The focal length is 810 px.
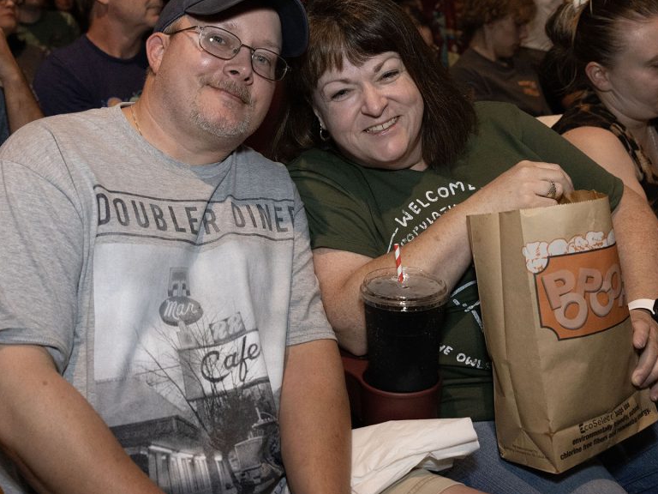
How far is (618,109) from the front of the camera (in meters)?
2.26

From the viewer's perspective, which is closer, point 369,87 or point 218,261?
point 218,261

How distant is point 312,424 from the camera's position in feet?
4.54

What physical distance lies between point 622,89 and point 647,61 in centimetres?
9

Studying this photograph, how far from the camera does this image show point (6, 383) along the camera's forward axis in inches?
43.9

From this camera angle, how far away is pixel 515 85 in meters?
4.10

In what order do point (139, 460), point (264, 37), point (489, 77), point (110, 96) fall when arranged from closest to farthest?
point (139, 460) < point (264, 37) < point (110, 96) < point (489, 77)

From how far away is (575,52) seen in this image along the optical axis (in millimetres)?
2290

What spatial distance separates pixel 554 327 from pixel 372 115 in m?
0.57

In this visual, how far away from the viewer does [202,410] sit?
1.31 metres

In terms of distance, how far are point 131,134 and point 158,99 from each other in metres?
0.08

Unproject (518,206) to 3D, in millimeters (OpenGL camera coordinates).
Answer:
(340, 73, -1481)

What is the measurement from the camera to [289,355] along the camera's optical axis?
1489mm

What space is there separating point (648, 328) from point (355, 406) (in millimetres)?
575

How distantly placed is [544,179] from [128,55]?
2528mm

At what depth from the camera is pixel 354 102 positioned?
65.2 inches

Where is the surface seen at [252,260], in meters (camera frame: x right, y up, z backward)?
(-0.13, -0.02, -1.43)

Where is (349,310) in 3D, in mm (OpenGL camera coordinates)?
(39, -119, -1544)

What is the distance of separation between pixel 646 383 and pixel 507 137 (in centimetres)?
61

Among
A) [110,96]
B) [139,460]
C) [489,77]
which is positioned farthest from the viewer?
[489,77]

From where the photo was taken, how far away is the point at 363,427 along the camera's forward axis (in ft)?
4.80

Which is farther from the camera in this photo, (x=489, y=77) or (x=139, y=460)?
(x=489, y=77)
